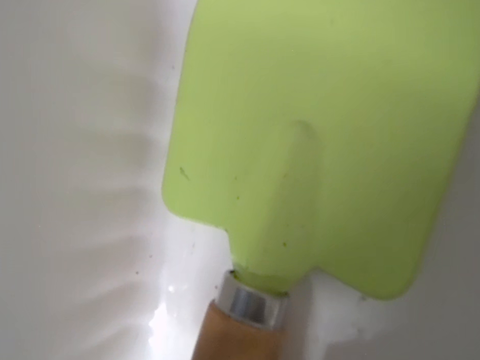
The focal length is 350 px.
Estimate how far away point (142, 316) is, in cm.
12.1
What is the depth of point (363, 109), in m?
0.080
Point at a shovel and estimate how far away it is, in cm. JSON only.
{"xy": [336, 59], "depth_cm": 8.0}
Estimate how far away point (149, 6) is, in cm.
9.7
